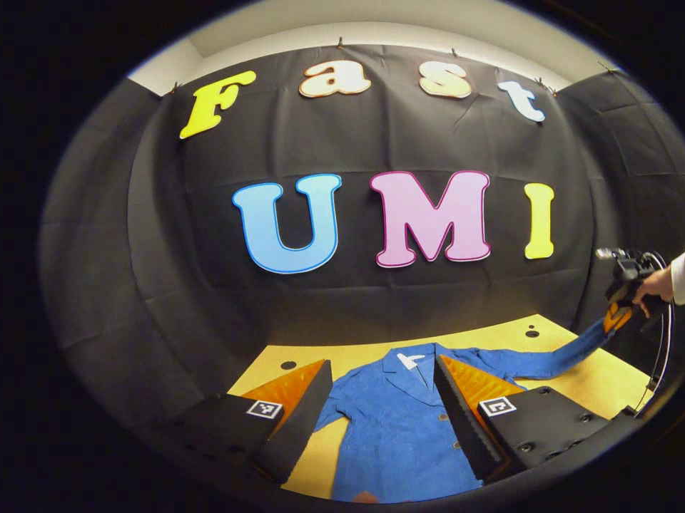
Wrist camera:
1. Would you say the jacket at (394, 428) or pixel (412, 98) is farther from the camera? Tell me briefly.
Probably pixel (412, 98).
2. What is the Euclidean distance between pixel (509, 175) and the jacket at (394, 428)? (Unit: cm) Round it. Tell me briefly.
The distance is about 86 centimeters.
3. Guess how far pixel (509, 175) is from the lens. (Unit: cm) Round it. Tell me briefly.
Its depth is about 55 centimeters.
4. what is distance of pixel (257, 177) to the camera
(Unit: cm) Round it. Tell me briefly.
About 61 centimeters.
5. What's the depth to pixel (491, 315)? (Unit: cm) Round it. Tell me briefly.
About 68 centimeters from the camera.
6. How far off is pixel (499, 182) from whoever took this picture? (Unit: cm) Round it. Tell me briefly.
I'd estimate 56 centimeters.
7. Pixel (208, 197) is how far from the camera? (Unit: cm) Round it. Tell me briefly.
I'd say 63 centimeters.
